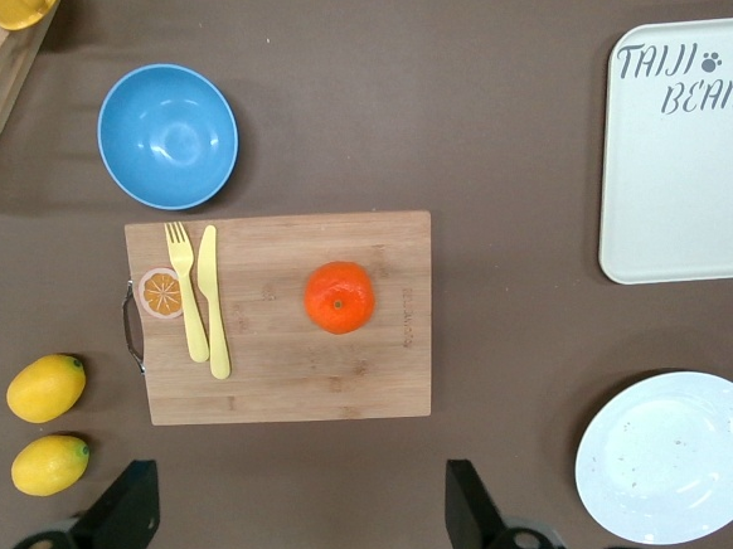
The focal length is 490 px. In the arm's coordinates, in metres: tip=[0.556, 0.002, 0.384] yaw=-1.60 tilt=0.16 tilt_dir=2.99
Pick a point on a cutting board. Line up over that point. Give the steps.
Cutting board: pixel (297, 372)
Spot straight below the gripper: (330, 259)
Gap right in the picture ~ -0.040 m
Gap up in the picture ~ -0.131 m
Picture right, in the arm's axes = (cos(yaw), sin(yaw)) = (cos(-1.60), sin(-1.60)) = (-0.029, -1.000)
Picture up, in the arm's axes = (-sin(yaw), cos(yaw)) = (1.000, -0.029)
Move = gap right * picture right + gap up * picture up = -0.040 * (-0.029, -1.000) + (-0.131) * (1.000, -0.029) = (-0.130, 0.044) m
Target = tip + move = (0.556, 0.002) + (-0.130, 0.044) = (0.426, 0.046) m
Length of the move = sqrt((-0.130)**2 + 0.044**2) = 0.137 m
Lined up before the move (within 0.02 m)? 0.137 >= 0.02, so no
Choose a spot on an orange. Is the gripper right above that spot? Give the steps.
Orange: pixel (339, 296)
Spot straight below the gripper: (330, 259)
Gap right in the picture ~ 0.010 m
Gap up in the picture ~ -0.027 m
Picture right, in the arm's axes = (cos(yaw), sin(yaw)) = (cos(-1.60), sin(-1.60)) = (-0.029, -1.000)
Picture up, in the arm's axes = (-sin(yaw), cos(yaw)) = (1.000, -0.029)
Move = gap right * picture right + gap up * picture up = 0.010 * (-0.029, -1.000) + (-0.027) * (1.000, -0.029) = (-0.027, -0.009) m
Target = tip + move = (0.556, 0.002) + (-0.027, -0.009) = (0.529, -0.007) m
Length of the move = sqrt((-0.027)**2 + (-0.009)**2) = 0.028 m
Lined up (within 0.02 m)? 0.028 >= 0.02, so no
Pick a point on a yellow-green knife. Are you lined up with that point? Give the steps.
Yellow-green knife: pixel (208, 262)
Spot straight below the gripper: (330, 259)
Gap right in the picture ~ -0.133 m
Gap up in the picture ~ -0.002 m
Picture right, in the arm's axes = (cos(yaw), sin(yaw)) = (cos(-1.60), sin(-1.60)) = (-0.029, -1.000)
Picture up, in the arm's axes = (-sin(yaw), cos(yaw)) = (1.000, -0.029)
Move = gap right * picture right + gap up * picture up = -0.133 * (-0.029, -1.000) + (-0.002) * (1.000, -0.029) = (0.002, 0.133) m
Target = tip + move = (0.556, 0.002) + (0.002, 0.133) = (0.558, 0.135) m
Length of the move = sqrt(0.002**2 + 0.133**2) = 0.133 m
Lined up (within 0.02 m)? 0.133 >= 0.02, so no
